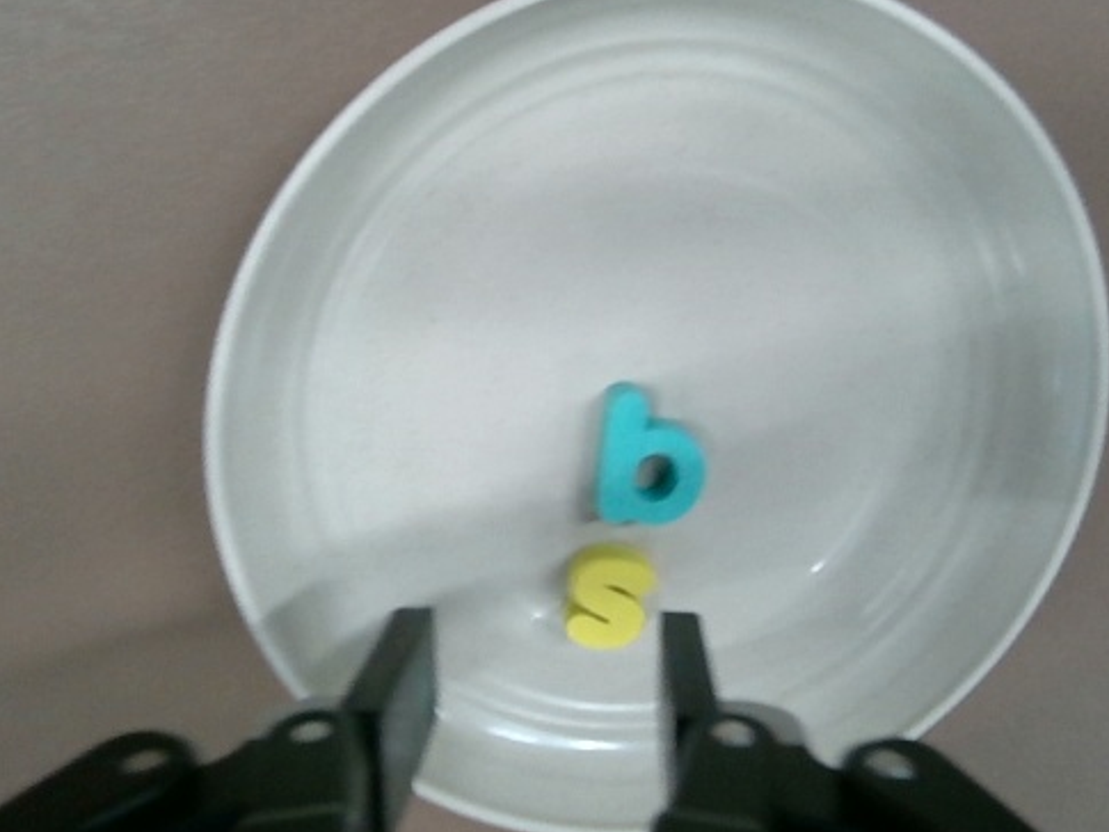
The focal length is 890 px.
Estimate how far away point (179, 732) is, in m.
0.209
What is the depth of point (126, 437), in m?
0.190
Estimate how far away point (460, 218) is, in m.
0.187
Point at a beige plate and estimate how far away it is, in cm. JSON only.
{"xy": [970, 248], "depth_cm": 20.5}
